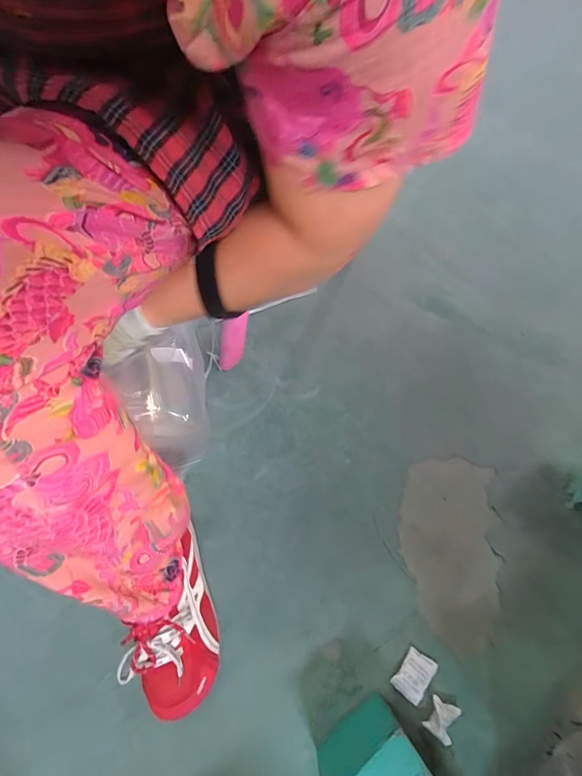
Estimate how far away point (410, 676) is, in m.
0.456
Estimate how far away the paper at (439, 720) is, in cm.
43.5
